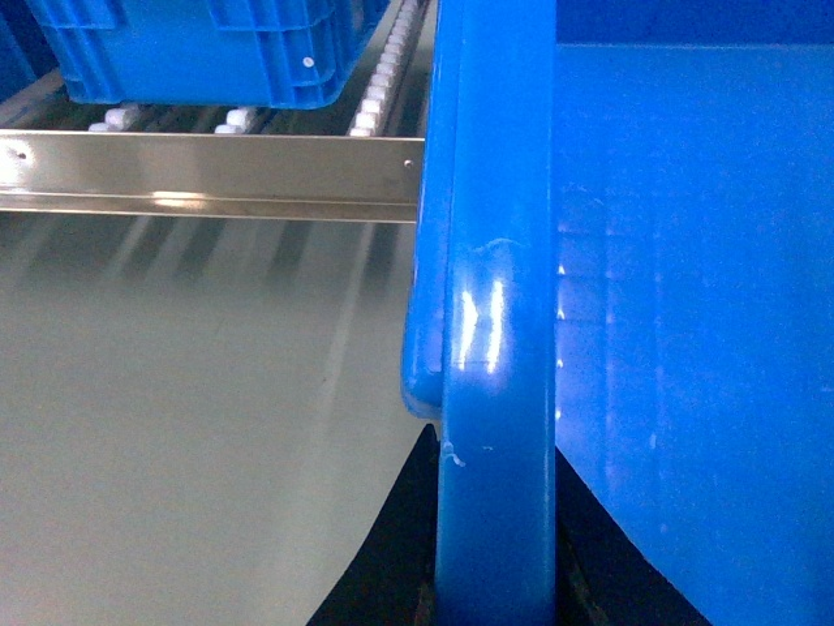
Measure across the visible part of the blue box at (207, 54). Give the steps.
Physical size ≈ 34.4 cm
Edges: (57, 54), (359, 54)
Apparent size = 359 − 57 = 302 px
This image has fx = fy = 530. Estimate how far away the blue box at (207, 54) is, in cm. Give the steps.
Depth = focal length × physical size / apparent size = 530 × 34.4 / 302 = 60.4 cm
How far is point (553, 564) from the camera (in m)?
0.076
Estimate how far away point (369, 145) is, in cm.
50.5
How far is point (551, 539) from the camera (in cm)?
7.0
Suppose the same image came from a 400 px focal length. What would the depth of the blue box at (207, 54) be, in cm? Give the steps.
Depth = focal length × physical size / apparent size = 400 × 34.4 / 302 = 45.6 cm
